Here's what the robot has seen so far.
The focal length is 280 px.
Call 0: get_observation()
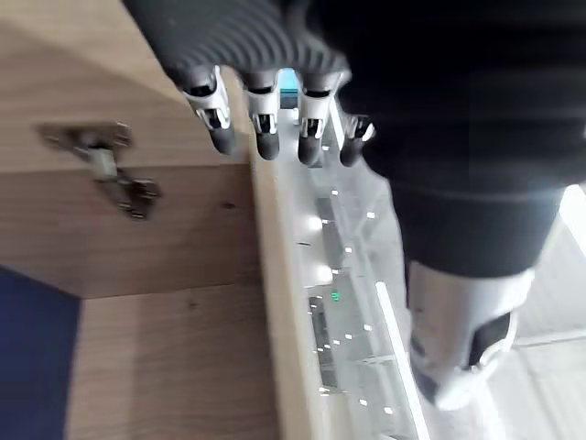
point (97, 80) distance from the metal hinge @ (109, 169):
5cm.
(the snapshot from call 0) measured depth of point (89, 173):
17cm.
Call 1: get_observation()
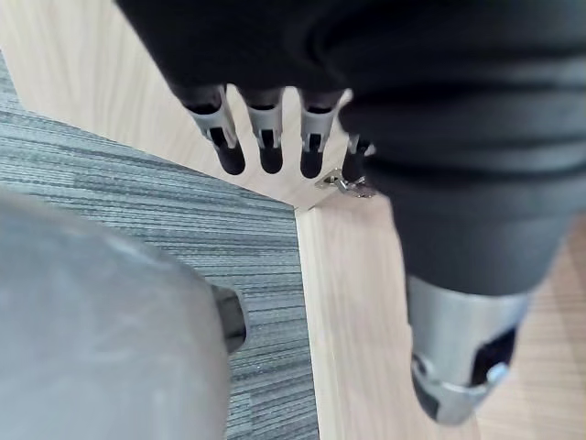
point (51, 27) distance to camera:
23cm.
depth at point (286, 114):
29cm.
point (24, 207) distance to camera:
11cm.
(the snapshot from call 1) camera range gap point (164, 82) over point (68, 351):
18cm.
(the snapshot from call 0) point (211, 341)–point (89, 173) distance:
29cm.
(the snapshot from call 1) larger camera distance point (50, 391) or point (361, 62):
Point (50, 391).
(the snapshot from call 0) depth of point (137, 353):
37cm.
